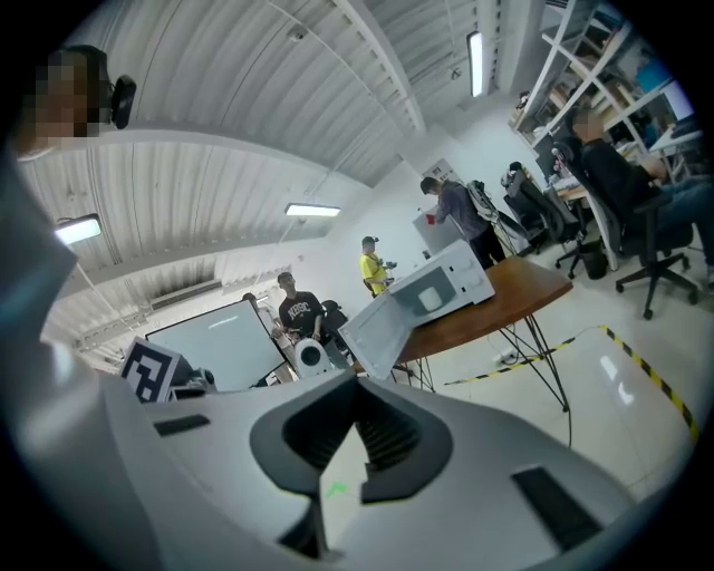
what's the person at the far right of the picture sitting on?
they're sitting on a black office chair.
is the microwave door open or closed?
it's open
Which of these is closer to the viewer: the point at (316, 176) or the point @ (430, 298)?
the point @ (430, 298)
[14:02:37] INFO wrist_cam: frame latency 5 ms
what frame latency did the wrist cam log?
it logged a frame latency of 5 ms.
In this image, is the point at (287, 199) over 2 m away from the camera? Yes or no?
yes
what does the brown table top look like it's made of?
it looks like it's made of wood.
